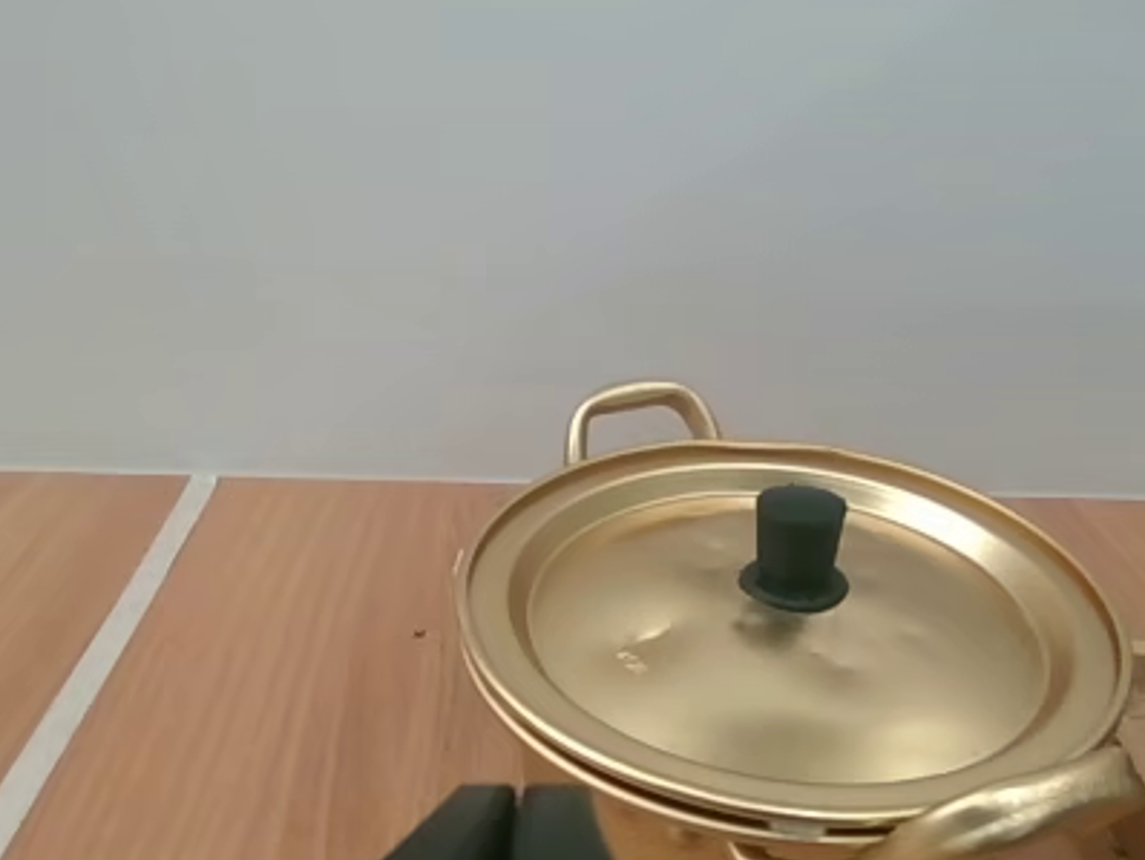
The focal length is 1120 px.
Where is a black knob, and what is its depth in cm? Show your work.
Location: (792, 573)
Edges: (794, 484), (794, 611)
Size in the image = 611 - 484 = 127 px
Real size ~ 3.2 cm
Distance = focal length * real size / size in the image = 1120 * 3.2 / 127 = 28.2 cm
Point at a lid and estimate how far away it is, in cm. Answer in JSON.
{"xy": [760, 631], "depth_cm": 27.0}
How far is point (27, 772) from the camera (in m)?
0.324
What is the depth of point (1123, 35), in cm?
40.9
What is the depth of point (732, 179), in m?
0.432
